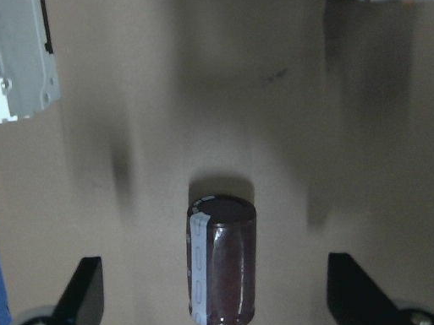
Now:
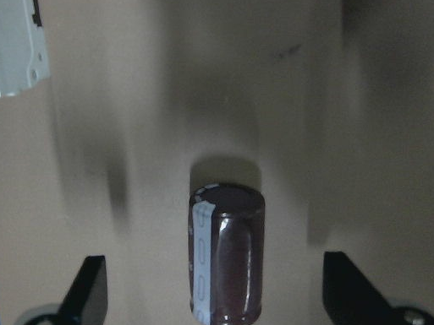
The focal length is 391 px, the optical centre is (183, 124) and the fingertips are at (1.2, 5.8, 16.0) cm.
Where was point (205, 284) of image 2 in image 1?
[202, 288]
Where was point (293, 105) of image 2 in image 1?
[282, 123]
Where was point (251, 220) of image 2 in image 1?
[244, 230]
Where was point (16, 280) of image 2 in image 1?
[29, 285]
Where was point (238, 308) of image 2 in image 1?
[233, 311]
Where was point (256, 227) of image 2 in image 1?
[248, 236]
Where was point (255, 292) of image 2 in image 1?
[249, 295]
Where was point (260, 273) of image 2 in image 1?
[252, 278]
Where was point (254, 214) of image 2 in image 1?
[246, 224]
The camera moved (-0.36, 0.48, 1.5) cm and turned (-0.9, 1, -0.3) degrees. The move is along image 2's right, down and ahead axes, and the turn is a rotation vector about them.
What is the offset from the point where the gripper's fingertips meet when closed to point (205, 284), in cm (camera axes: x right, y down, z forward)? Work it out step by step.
In image 1: (202, 288)
Lens distortion: small
Corrected for the turn = (202, 288) rotated by (0.9, -1, 0.3) degrees = (194, 281)
Parallax in x = 194 - 205 = -11 px
Pixels from centre = 194 - 183 = 11 px
Depth = (focal length × move right - pixels from centre × move ahead) / parallax = (391 × (-0.36) - 11 × 1.5) / (-11) = (-140.76 - 16.5) / (-11) = -157.26 / (-11) = 14.3 cm
Right of the camera = (x - centre x) × depth / focal length = (205 - 183) × 14.3 / 391 = 0.8 cm
Down from the camera = (y - centre y) × depth / focal length = (284 - 124) × 14.3 / 391 = 5.9 cm
Offset = (right, down, depth) - fingertips = (0.8, 5.9, 14.3) - (1.2, 5.8, 16.0) = (-0.4, 0.1, -1.7) cm
Between the fingers? yes
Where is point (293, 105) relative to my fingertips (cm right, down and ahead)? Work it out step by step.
In image 1: (282, 123)
Lens distortion: small
Corrected for the turn = (282, 123) rotated by (0.9, -1, 0.3) degrees = (275, 117)
Parallax in x = 275 - 293 = -18 px
Pixels from centre = 275 - 183 = 92 px
Depth = (focal length × move right - pixels from centre × move ahead) / parallax = (391 × (-0.36) - 92 × 1.5) / (-18) = (-140.76 - 138) / (-18) = -278.76 / (-18) = 15.5 cm
Right of the camera = (x - centre x) × depth / focal length = (293 - 183) × 15.5 / 391 = 4.4 cm
Down from the camera = (y - centre y) × depth / focal length = (105 - 124) × 15.5 / 391 = -0.8 cm
Offset = (right, down, depth) - fingertips = (4.4, -0.8, 15.5) - (1.2, 5.8, 16.0) = (3.2, -6.6, -0.5) cm
Between the fingers? no
